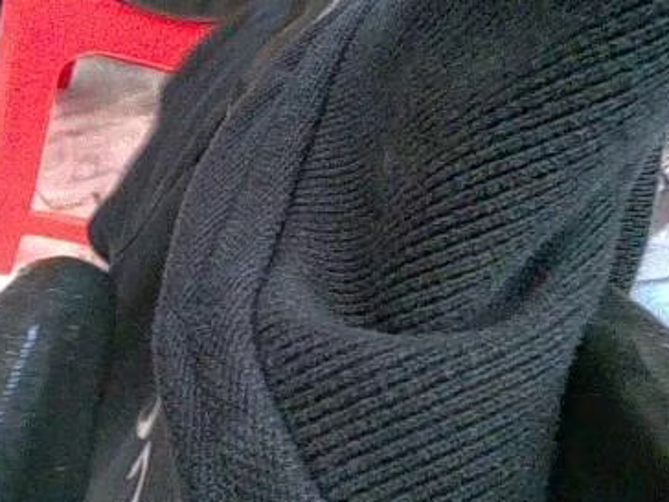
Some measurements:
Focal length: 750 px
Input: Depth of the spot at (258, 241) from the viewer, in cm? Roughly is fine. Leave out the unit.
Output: 8
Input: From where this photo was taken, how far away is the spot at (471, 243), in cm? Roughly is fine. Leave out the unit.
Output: 7
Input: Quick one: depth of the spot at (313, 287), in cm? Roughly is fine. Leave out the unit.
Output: 8
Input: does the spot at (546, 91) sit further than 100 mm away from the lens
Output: No.
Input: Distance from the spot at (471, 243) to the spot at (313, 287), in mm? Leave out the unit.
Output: 17
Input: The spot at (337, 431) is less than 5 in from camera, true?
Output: Yes.
